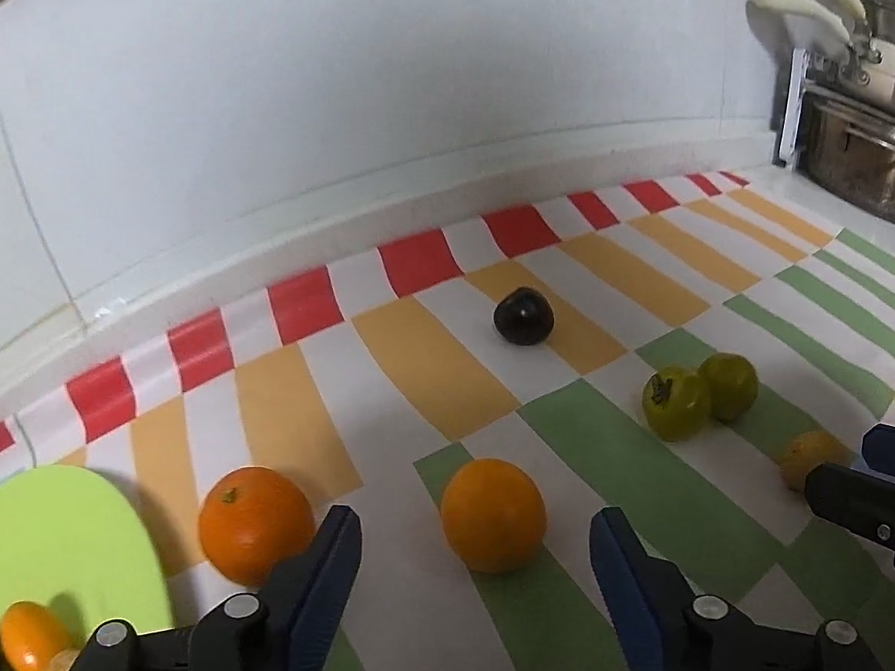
Prompt: For a two-finger grasp, how wide is the round orange fruit?
Response: Something like 32 millimetres.

